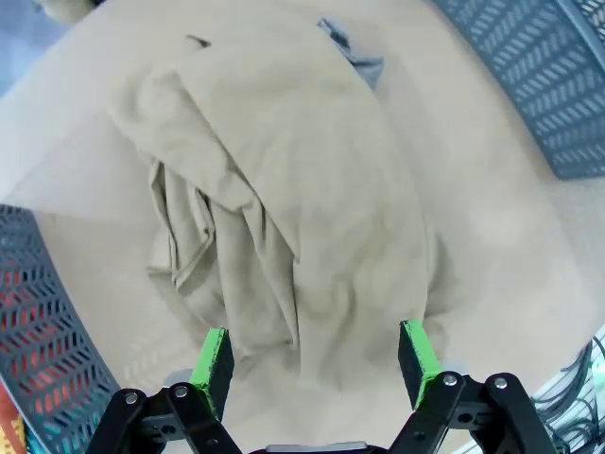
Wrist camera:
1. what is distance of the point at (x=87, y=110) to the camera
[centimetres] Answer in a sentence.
The distance between the lens and the point at (x=87, y=110) is 27.4 centimetres.
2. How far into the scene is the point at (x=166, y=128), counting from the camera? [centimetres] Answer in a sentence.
The photo places the point at (x=166, y=128) at a depth of 21.5 centimetres.
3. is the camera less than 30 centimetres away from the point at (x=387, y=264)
Yep
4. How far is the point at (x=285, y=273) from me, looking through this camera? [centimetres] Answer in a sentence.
Along the camera's viewing axis, the point at (x=285, y=273) is 22.0 centimetres out.
